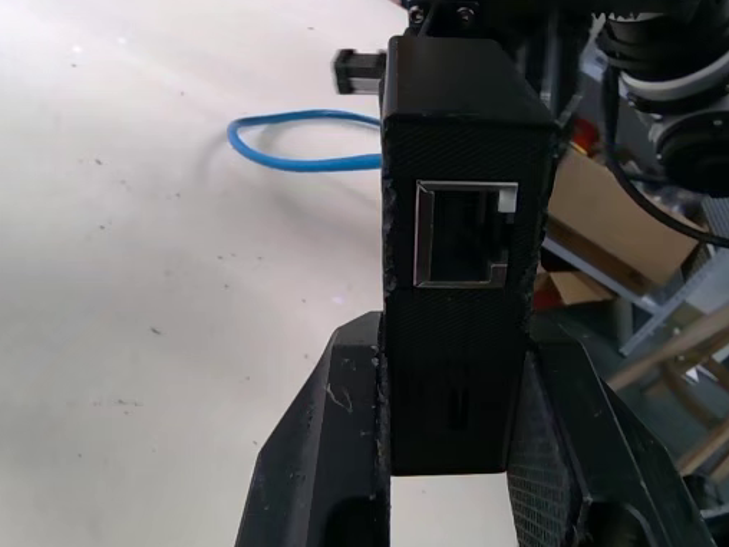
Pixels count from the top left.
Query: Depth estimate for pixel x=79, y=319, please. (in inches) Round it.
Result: Approx. 8 inches
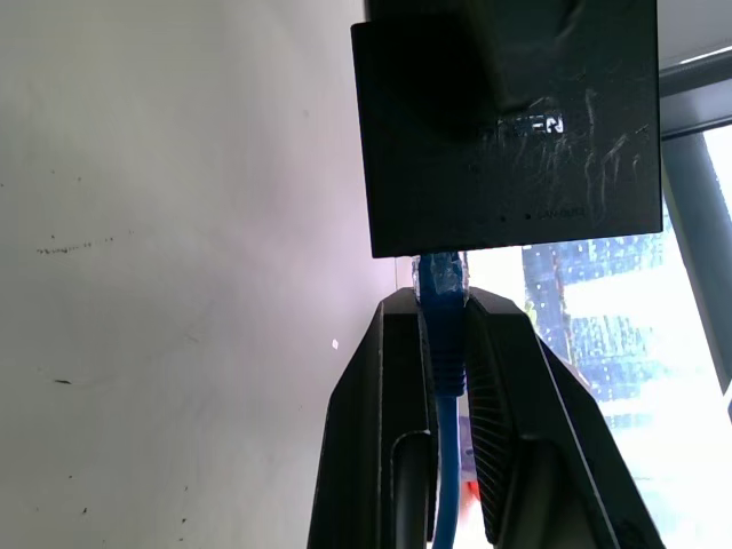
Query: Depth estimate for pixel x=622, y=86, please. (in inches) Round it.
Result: Approx. 3 inches
